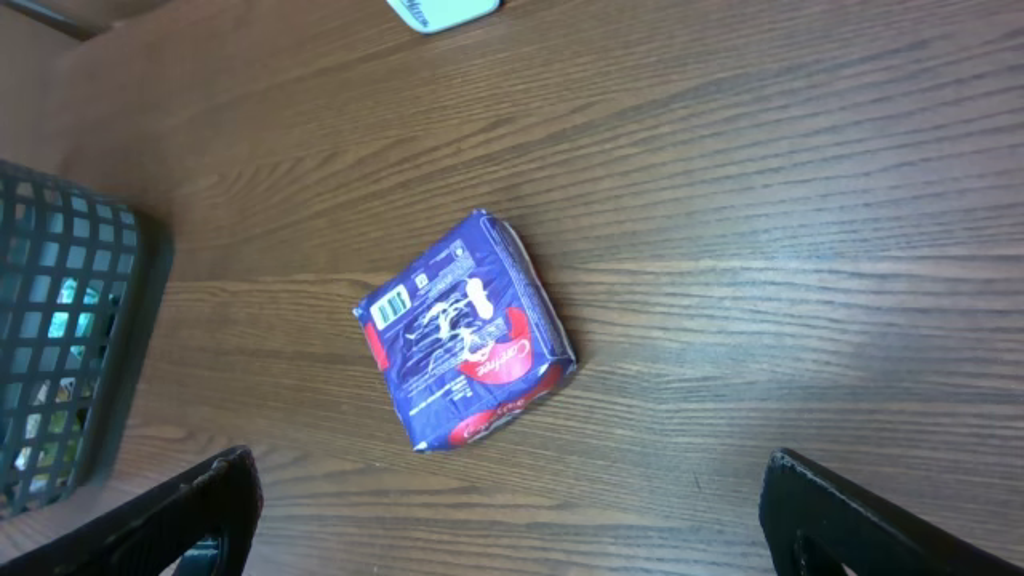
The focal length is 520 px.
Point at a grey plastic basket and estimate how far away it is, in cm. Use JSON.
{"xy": [84, 248], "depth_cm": 56.4}
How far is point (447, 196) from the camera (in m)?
0.431
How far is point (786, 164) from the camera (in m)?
0.313
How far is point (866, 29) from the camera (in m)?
0.301
